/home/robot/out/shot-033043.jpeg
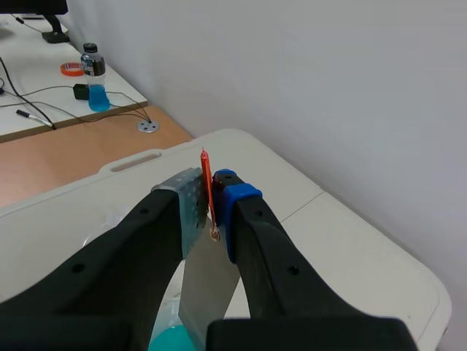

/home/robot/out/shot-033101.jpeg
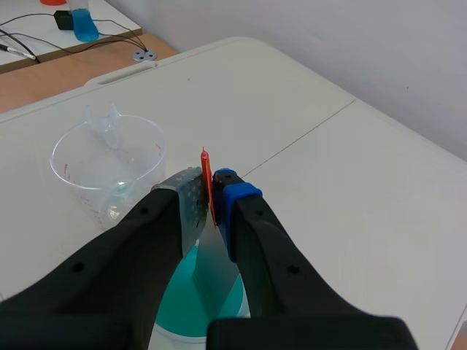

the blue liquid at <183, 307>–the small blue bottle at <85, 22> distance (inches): 37.8
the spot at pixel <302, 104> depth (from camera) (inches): 18.1
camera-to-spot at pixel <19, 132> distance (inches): 14.0
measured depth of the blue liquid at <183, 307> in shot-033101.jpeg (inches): 8.5
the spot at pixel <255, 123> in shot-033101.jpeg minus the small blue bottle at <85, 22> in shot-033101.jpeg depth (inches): -17.5
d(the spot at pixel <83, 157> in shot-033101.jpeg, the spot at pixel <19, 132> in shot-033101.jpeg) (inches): 6.3
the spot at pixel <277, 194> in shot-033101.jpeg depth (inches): 13.5
